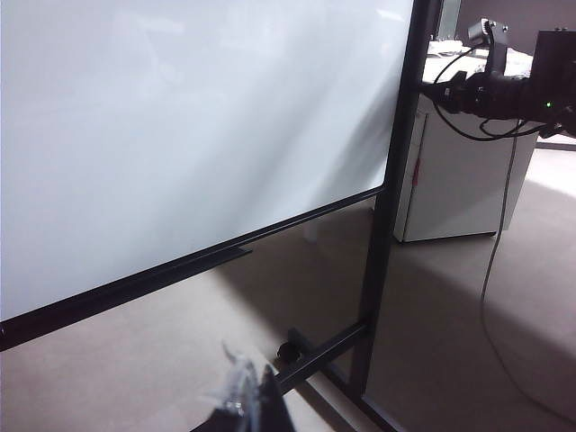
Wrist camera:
- Relative to my fingertips, how far to the side is the whiteboard at [180, 117]?
Options: right: 12 centimeters | left: 12 centimeters
- left: 12 centimeters
- What is the forward (approach-axis) distance from the jaw tips to the whiteboard at [180, 117]?
Options: 69 centimeters | 37 centimeters
- 37 centimeters
